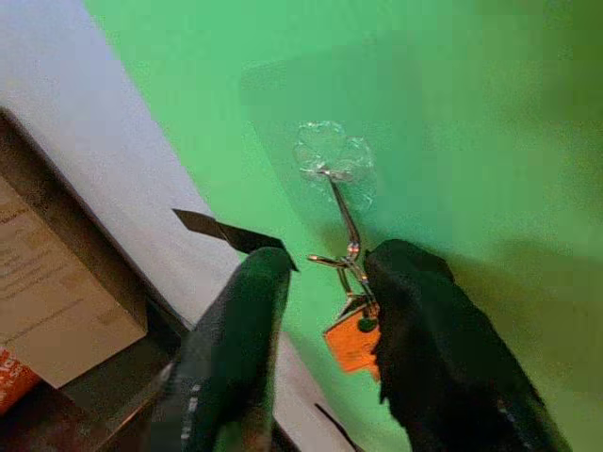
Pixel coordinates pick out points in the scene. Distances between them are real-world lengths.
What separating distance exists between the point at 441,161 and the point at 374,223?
30 millimetres

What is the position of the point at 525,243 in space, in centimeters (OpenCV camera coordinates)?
(4.4, 0.4, 7.4)

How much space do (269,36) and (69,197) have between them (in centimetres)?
60.7

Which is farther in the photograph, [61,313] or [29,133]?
[61,313]

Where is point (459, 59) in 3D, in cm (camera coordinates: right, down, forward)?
(2.6, -2.7, 6.2)

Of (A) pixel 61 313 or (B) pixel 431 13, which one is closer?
(B) pixel 431 13

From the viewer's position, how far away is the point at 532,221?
0.070 m

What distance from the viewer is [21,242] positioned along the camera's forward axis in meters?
0.490

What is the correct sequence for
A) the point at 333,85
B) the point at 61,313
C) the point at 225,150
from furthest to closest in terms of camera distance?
the point at 61,313
the point at 225,150
the point at 333,85

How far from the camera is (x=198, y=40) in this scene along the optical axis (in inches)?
4.18

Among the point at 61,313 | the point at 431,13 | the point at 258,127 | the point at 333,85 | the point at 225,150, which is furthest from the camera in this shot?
the point at 61,313

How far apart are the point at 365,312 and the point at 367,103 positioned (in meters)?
0.066

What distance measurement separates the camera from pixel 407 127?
7.6cm

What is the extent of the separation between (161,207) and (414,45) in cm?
22.2

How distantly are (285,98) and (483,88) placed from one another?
4.9 centimetres

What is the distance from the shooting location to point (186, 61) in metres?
0.118

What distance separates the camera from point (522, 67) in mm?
56

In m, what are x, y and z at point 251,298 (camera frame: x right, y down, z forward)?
(-0.010, 0.015, 0.074)

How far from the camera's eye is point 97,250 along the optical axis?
0.589 m

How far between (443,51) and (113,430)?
1.939 feet

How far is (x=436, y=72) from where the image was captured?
66 millimetres

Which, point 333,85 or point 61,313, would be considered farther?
point 61,313

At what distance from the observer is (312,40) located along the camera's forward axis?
0.079 metres
